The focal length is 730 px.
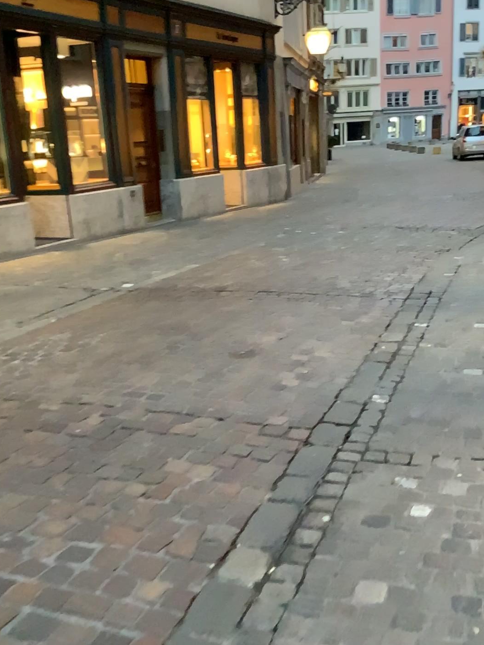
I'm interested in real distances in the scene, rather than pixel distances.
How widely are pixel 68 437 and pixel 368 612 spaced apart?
169cm

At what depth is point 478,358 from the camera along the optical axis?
13.7 feet

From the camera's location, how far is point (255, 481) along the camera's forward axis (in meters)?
2.83

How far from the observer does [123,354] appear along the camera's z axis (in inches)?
175

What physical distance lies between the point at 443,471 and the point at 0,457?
1.81m

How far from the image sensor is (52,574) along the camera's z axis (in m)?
2.25

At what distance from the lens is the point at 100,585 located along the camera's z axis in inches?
86.4

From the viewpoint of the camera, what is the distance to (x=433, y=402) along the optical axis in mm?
3549

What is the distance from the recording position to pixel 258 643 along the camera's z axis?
6.34 feet

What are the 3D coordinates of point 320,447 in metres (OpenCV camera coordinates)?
(0.33, 0.54, 3.12)

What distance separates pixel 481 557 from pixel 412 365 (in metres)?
1.97

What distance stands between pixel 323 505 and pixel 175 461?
69 cm

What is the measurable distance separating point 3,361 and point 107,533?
228cm

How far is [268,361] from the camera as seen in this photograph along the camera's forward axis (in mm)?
4208

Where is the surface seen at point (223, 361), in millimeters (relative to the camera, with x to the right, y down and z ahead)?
(-104, 227, 4227)

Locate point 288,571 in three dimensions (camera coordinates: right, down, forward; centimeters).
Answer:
(14, 76, 224)

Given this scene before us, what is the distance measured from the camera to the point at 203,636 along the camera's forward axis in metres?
1.97
